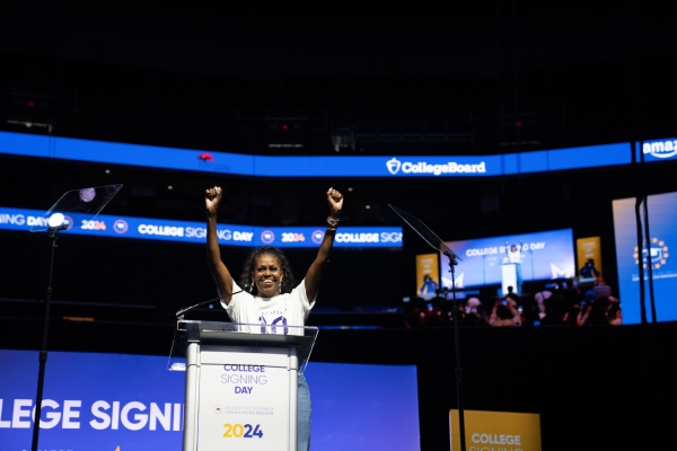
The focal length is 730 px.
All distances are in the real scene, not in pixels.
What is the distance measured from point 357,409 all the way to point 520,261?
894cm

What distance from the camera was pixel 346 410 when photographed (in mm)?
4656

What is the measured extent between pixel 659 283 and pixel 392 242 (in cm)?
688

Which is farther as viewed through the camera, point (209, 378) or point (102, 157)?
point (102, 157)

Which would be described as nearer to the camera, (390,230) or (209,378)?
(209,378)

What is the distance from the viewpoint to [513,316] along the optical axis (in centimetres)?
834

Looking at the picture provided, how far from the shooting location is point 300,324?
2.81 metres

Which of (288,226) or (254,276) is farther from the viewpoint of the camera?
(288,226)

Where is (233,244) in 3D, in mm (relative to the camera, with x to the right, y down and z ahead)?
(-2236, 395, 15438)

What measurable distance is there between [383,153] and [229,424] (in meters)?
13.8

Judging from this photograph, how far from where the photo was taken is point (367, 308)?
620 inches

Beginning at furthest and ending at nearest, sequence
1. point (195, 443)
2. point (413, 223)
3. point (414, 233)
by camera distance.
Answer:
point (414, 233) > point (413, 223) > point (195, 443)

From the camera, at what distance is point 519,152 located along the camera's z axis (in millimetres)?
15227

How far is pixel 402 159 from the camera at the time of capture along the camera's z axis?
15836mm

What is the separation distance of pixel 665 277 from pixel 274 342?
30.8ft

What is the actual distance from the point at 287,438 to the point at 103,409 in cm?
255

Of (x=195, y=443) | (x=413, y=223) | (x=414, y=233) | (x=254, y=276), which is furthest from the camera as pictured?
(x=414, y=233)

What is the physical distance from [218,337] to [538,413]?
9.52 feet

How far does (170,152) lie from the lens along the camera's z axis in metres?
15.5

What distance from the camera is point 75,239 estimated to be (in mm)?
15203

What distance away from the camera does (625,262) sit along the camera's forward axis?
35.4 ft

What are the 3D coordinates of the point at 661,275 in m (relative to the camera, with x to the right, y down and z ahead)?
(4.63, 0.72, 10.44)

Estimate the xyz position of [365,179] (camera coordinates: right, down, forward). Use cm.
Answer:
(57, -99, 1579)
